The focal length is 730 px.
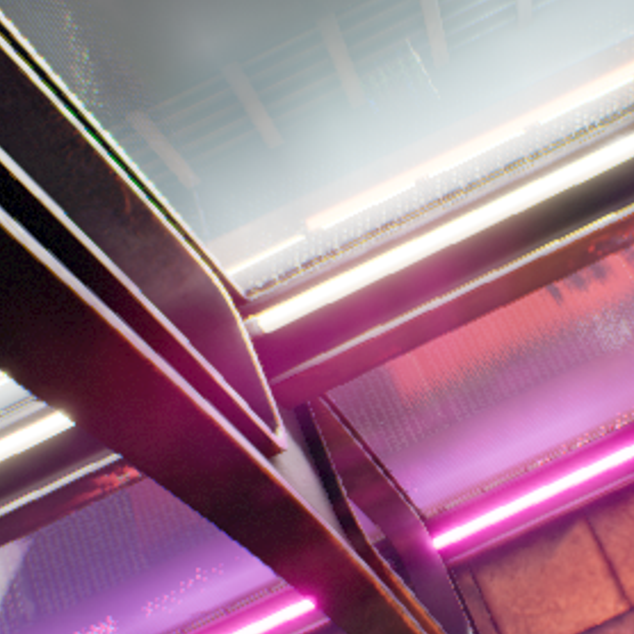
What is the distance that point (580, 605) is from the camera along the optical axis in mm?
6011

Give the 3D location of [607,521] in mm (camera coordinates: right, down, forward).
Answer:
(2700, 1884, 6225)

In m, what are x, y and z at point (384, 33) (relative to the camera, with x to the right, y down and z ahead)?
(1.35, -4.94, 13.96)

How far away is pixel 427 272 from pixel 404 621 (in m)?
1.69

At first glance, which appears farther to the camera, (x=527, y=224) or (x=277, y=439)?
(x=527, y=224)

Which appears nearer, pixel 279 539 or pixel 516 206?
pixel 279 539

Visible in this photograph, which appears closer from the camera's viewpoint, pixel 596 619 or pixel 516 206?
pixel 516 206

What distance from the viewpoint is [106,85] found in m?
11.3

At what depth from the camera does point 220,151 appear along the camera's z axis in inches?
604

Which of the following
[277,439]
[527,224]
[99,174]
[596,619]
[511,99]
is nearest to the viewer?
[99,174]

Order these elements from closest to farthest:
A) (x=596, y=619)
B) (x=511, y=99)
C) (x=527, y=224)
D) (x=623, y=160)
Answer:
(x=623, y=160), (x=527, y=224), (x=596, y=619), (x=511, y=99)

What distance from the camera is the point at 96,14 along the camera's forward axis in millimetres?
10462

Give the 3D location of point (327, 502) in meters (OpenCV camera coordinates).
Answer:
(0.06, 0.86, 3.32)

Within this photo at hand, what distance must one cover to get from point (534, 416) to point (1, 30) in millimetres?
5708

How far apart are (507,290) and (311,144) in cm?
1213

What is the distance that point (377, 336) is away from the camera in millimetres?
3185

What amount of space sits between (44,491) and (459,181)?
13507 millimetres

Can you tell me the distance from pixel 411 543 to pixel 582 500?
56.0 inches

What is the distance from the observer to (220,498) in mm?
2501

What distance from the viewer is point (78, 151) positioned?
99.2 inches

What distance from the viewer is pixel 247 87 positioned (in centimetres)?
1374

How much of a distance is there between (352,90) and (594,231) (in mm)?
12046

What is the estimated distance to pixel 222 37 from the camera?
1123 centimetres
